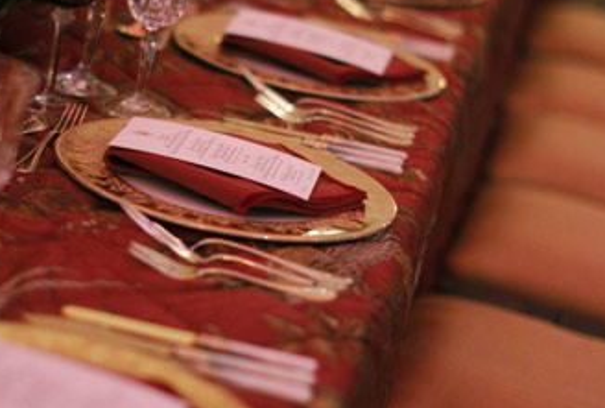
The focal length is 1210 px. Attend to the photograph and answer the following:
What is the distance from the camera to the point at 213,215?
1131mm

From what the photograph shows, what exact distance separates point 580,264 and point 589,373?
35cm

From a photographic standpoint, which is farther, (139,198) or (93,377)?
(139,198)

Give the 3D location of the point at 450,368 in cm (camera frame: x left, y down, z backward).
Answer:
(-19, 21, -159)

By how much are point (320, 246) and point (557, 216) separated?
1.07 m

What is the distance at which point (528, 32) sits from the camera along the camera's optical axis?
11.4 ft

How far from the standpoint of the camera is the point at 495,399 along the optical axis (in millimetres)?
1567

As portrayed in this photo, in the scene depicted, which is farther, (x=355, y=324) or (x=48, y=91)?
(x=48, y=91)

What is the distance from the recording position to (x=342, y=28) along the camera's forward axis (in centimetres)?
185

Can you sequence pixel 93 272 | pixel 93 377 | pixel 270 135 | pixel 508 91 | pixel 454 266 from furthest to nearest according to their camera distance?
pixel 508 91, pixel 454 266, pixel 270 135, pixel 93 272, pixel 93 377

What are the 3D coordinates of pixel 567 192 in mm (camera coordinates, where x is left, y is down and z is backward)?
(-507, -22, -2355)

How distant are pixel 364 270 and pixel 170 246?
18 centimetres

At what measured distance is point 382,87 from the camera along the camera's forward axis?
165 centimetres

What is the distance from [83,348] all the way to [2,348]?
2.7 inches

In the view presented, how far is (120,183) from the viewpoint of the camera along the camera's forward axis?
116 cm

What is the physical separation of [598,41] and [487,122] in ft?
2.92

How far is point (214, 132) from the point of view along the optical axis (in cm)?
127

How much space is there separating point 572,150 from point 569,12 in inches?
47.1

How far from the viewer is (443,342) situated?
1.65 m

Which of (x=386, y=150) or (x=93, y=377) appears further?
(x=386, y=150)

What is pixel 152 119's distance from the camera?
125cm

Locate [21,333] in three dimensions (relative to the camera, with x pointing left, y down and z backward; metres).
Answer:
(0.20, 0.09, -0.85)

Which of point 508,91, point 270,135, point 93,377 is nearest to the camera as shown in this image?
point 93,377
